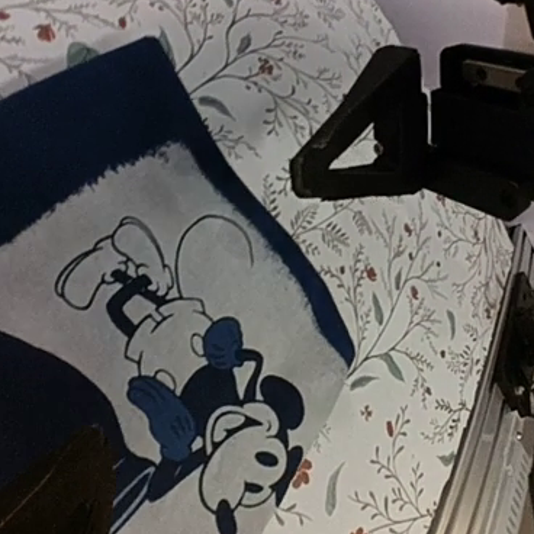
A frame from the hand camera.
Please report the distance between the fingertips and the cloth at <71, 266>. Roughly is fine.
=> The Euclidean distance from the gripper fingertips to the cloth at <71, 266> is 113 millimeters.
